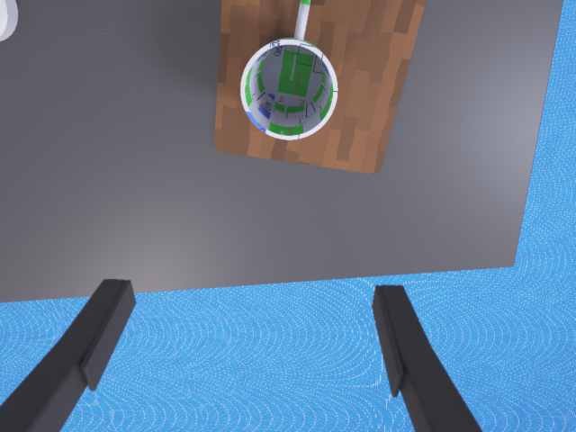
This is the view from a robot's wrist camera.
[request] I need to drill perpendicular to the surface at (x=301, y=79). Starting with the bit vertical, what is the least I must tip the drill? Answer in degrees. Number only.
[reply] 0
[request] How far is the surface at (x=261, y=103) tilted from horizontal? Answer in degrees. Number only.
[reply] 86
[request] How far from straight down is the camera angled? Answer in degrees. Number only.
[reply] 28
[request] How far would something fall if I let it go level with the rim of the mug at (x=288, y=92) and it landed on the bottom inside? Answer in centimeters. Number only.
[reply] 11.3
